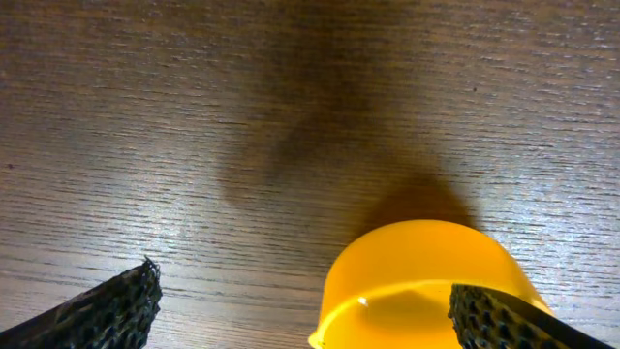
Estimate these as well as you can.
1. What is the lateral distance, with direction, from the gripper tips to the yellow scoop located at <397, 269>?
2.5 cm right
